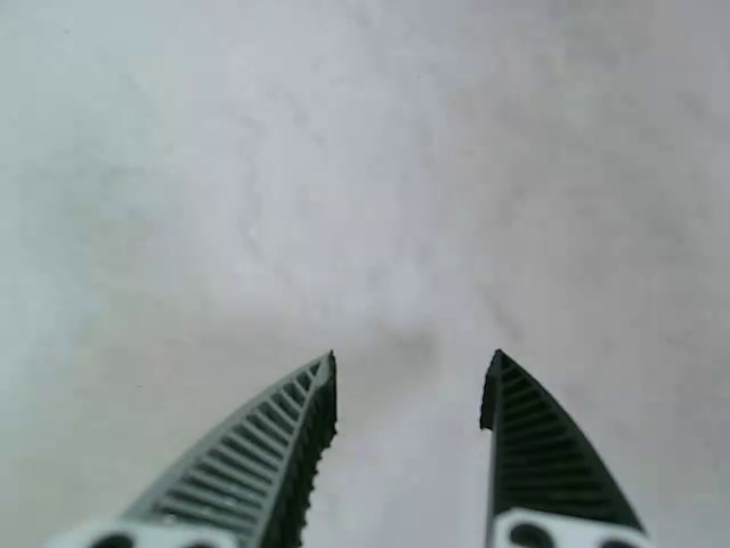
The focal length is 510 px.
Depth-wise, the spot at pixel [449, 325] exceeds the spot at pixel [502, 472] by 63 mm.
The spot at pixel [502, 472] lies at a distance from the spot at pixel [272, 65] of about 137 mm.
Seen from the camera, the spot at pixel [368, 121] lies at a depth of 159 mm.
